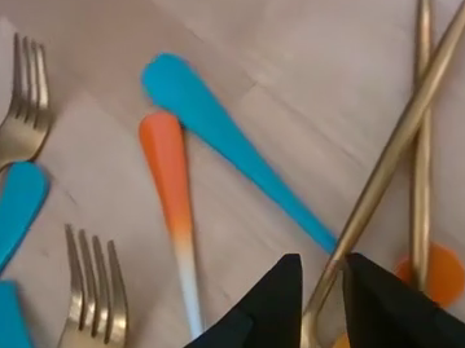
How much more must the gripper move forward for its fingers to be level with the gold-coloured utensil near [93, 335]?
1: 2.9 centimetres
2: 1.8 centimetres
1
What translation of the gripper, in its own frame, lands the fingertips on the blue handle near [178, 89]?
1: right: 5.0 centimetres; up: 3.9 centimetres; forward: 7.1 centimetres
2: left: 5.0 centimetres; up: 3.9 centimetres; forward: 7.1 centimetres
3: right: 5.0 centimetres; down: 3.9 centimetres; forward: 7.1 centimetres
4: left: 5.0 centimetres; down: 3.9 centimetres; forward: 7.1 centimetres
2
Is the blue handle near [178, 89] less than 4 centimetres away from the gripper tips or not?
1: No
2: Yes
1
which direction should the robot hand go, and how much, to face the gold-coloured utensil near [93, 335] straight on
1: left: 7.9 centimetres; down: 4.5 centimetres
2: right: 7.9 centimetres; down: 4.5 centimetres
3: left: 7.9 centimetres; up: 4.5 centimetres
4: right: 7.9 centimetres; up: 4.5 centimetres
1
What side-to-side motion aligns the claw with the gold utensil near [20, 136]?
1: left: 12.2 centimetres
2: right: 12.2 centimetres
1
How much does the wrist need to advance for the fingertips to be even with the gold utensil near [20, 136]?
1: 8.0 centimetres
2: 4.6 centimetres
1
